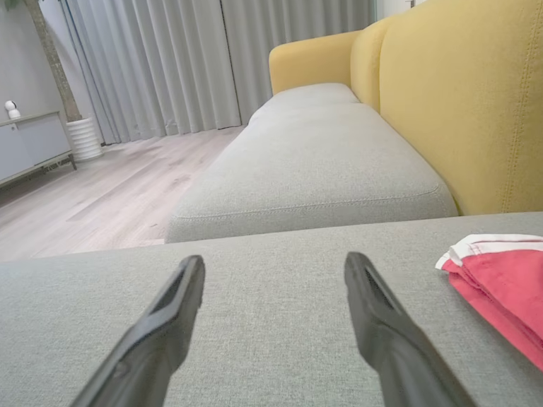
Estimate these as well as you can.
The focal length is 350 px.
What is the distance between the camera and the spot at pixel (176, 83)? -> around 377.3 cm
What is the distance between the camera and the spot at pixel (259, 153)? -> around 89.6 cm
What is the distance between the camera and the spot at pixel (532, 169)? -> around 50.0 cm
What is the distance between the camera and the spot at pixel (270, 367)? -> around 23.2 cm
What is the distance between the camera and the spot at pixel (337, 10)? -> around 340.4 cm
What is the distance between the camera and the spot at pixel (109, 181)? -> around 243.6 cm
